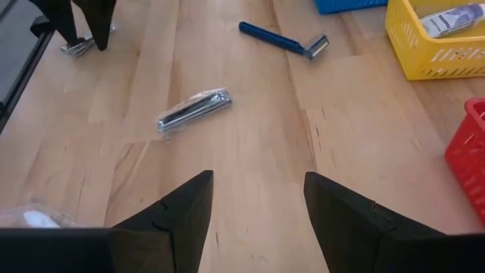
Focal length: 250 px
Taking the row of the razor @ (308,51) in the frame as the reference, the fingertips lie below it.
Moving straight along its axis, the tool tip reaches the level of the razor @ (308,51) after 18 centimetres.
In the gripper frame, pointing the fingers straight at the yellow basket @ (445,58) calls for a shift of 17 centimetres to the right and 5 centimetres up.
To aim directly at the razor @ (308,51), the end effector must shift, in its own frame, up.
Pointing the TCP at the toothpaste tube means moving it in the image up.
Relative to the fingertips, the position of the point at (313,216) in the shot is lower.
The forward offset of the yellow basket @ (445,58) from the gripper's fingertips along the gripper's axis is 13 centimetres.
